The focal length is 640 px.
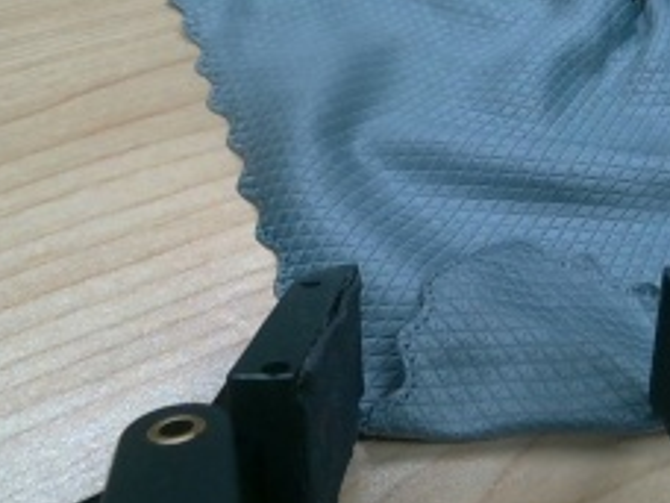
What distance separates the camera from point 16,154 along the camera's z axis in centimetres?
14.9

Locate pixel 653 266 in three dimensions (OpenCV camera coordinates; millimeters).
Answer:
(62, 3, 115)

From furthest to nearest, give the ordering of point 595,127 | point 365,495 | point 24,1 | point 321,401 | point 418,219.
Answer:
point 24,1, point 595,127, point 418,219, point 365,495, point 321,401

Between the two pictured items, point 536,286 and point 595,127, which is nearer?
point 536,286

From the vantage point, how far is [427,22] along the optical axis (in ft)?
0.584

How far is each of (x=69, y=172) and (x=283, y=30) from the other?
2.58 inches

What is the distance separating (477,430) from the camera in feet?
0.312

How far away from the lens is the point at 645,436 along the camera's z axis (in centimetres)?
9.4

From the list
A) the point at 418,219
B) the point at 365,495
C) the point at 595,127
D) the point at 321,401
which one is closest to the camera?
the point at 321,401

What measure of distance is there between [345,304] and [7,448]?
62mm

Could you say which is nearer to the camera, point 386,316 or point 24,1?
point 386,316

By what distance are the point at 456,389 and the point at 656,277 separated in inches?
1.95

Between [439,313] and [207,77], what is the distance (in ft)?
0.308

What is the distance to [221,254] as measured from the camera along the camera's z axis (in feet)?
0.434

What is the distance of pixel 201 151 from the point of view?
149 mm

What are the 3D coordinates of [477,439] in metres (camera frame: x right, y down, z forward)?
(0.022, 0.029, 0.096)

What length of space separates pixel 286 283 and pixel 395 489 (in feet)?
0.141

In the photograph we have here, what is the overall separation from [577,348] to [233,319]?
0.207ft

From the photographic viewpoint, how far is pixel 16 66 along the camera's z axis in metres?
0.165

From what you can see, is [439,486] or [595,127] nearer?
[439,486]

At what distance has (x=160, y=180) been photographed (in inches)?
5.66

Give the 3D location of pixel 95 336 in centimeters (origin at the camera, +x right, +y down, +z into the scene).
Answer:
(-4.2, 1.5, 12.2)

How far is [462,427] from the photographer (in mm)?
96
